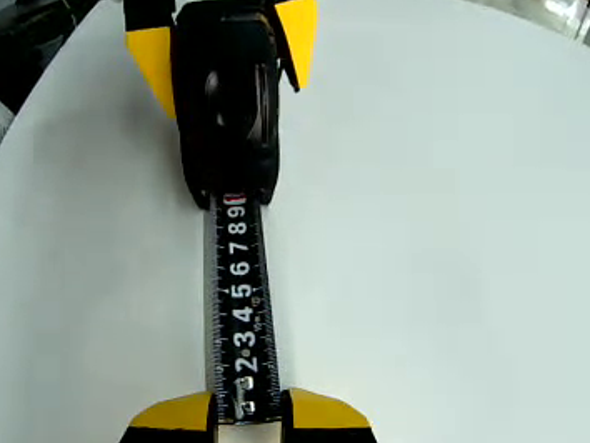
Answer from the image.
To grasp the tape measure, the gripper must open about 23 mm.
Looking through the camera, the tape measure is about 118 mm away.
